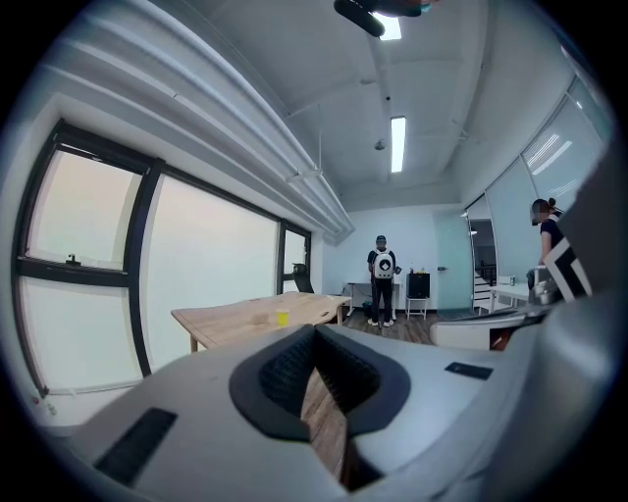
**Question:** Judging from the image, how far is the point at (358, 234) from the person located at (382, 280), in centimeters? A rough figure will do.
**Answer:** 138 cm.

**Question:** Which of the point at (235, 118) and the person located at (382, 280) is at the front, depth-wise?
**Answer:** The point at (235, 118).

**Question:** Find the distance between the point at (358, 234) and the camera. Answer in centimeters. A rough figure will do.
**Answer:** 339 cm.

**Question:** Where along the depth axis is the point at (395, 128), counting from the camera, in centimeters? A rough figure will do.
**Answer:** 143 cm.

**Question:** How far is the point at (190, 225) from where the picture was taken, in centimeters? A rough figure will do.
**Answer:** 103 cm.

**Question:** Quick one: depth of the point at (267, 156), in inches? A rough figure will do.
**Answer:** 43 in.

